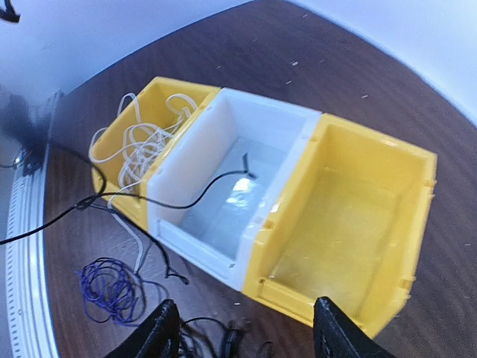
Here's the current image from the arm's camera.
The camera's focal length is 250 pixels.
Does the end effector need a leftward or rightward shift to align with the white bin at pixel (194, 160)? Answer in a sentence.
The lateral correction needed for the white bin at pixel (194, 160) is to the left.
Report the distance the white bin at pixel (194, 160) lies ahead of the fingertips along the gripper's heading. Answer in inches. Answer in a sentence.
Counting only the direction the gripper points, the white bin at pixel (194, 160) is ahead of the jaw tips by 7.6 inches.
